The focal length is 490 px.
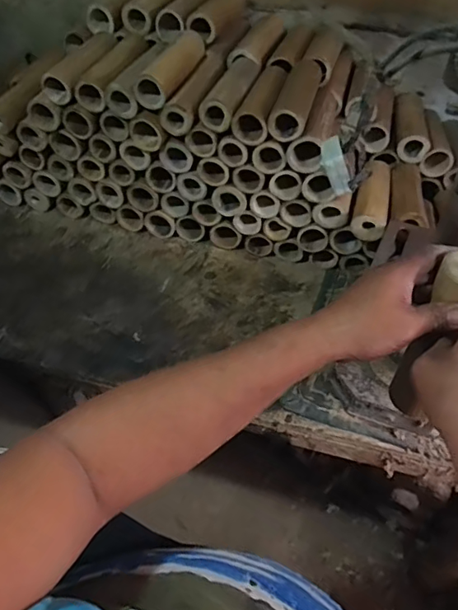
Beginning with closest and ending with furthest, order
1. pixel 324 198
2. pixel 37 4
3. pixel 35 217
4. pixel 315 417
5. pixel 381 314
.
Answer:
pixel 381 314 → pixel 315 417 → pixel 324 198 → pixel 35 217 → pixel 37 4

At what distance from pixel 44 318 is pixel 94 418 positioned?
46.6 cm

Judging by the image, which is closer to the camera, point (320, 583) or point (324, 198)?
point (324, 198)

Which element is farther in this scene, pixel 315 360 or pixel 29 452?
pixel 315 360

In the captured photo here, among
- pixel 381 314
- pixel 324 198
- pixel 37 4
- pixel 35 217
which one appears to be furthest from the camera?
pixel 37 4

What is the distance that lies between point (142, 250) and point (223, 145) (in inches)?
9.98

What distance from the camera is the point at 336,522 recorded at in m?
1.09

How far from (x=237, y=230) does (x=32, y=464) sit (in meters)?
0.60

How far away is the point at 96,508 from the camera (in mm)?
377

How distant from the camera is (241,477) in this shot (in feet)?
3.80

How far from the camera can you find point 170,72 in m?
0.74

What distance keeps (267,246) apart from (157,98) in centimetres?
31.3

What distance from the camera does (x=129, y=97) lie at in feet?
2.42

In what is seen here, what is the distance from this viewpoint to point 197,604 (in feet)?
1.22

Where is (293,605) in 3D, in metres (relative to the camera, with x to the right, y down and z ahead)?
(0.051, 0.236, 0.391)

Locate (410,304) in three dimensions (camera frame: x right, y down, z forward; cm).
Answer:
(15.2, 0.0, 41.3)

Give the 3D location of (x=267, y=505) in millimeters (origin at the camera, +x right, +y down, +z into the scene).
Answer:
(86, 453, 1121)

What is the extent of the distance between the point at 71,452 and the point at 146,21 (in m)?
0.77

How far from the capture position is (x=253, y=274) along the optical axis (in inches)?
33.79

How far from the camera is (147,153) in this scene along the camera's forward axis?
0.80m

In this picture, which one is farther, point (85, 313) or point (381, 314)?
point (85, 313)

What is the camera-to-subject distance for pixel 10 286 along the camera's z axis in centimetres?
83.2

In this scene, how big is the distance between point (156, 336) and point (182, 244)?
220 millimetres
